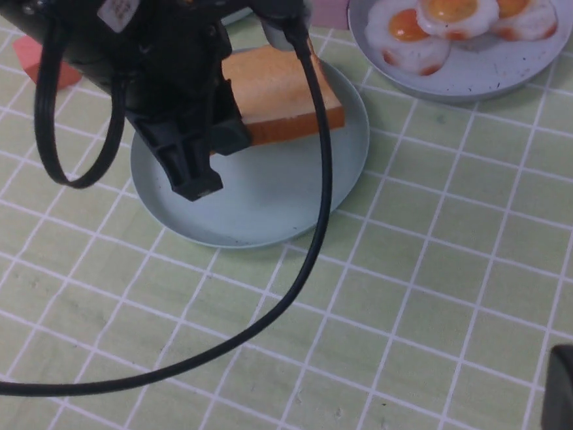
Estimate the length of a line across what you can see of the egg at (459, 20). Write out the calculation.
Real size ≈ 6.7 cm
Opposite edges: (418, 20), (497, 20)
Apparent size = 497 − 418 = 79 px
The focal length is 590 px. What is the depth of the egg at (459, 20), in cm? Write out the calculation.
Distance = focal length × real size ÷ apparent size = 590 × 6.7 ÷ 79 = 50.0 cm
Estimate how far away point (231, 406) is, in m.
0.398
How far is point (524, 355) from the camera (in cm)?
39.6
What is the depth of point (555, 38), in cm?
50.6
